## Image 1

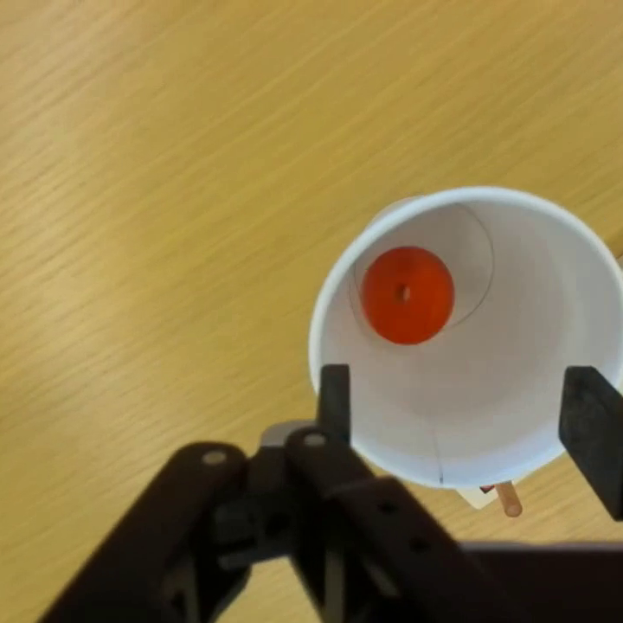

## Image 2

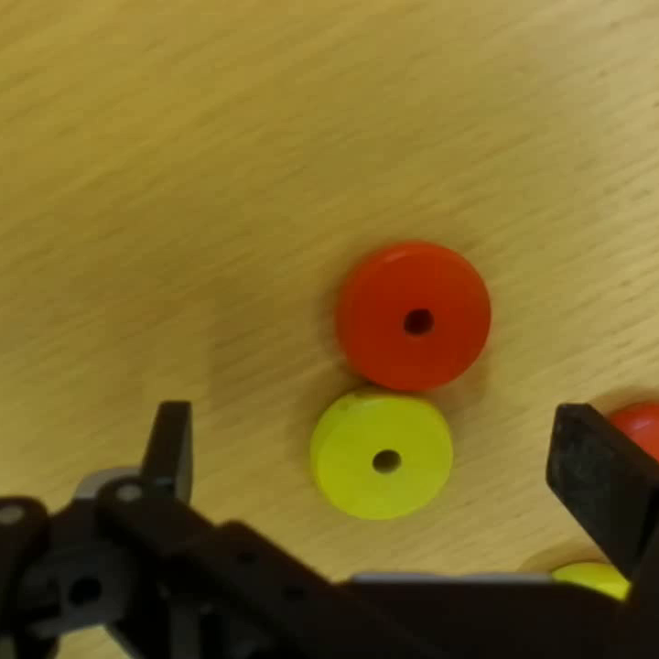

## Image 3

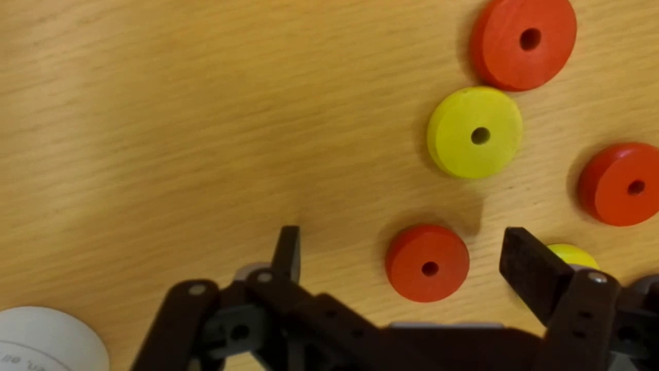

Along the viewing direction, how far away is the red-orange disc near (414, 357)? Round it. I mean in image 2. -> I'd say 16 cm.
